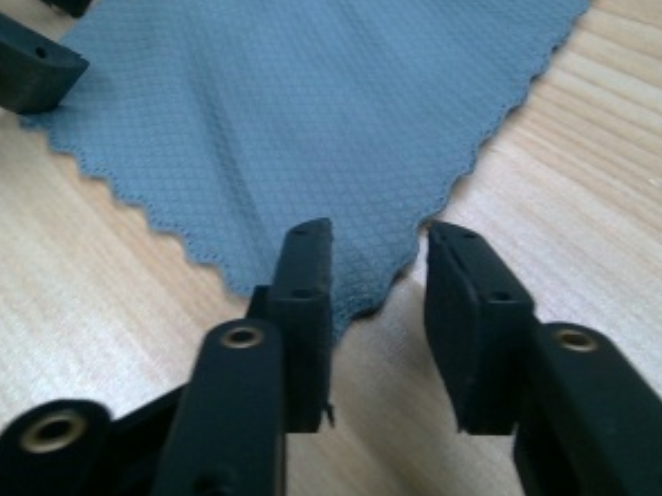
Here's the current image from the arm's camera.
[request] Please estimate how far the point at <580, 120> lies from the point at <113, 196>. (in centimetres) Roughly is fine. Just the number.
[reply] 13
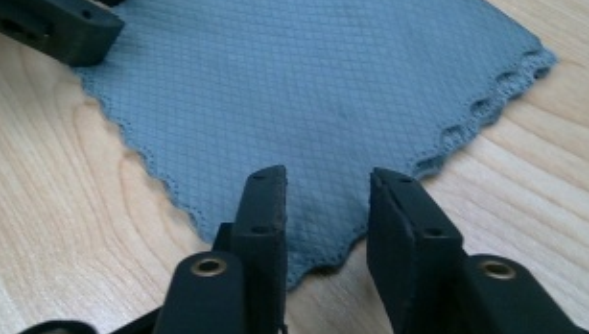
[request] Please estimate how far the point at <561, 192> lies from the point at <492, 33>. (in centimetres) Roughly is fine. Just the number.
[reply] 6
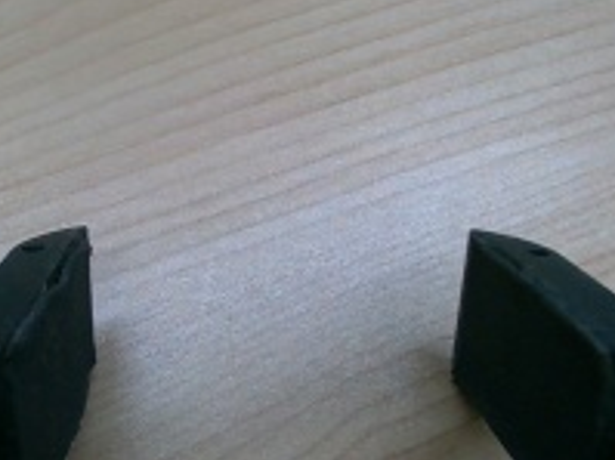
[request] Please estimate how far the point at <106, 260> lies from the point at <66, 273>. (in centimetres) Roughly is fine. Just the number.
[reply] 3
